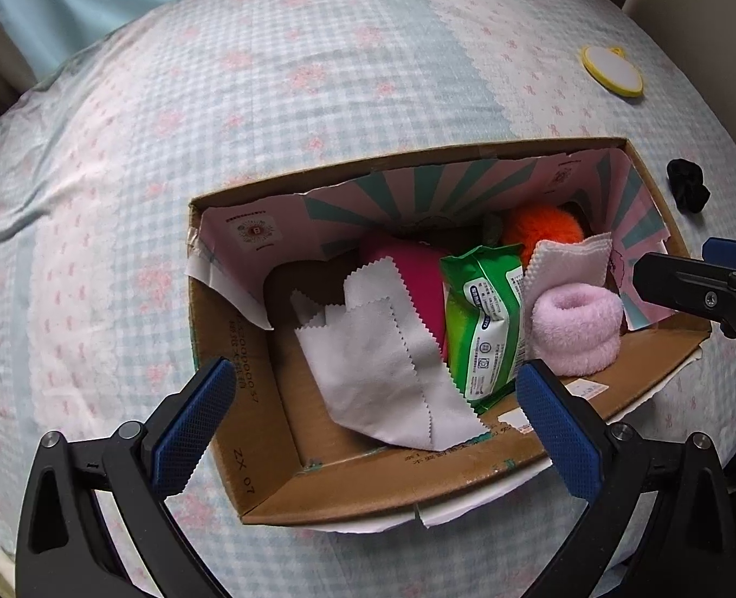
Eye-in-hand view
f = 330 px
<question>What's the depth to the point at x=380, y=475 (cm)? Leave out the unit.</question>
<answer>16.3</answer>
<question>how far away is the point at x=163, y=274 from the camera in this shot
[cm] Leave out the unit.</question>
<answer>26.1</answer>
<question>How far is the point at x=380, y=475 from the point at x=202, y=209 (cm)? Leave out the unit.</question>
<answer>17.7</answer>
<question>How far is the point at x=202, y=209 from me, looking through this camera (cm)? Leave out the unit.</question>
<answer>17.0</answer>
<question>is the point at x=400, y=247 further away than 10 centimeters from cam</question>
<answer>Yes</answer>
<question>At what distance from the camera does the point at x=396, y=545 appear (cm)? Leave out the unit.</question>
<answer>20.9</answer>
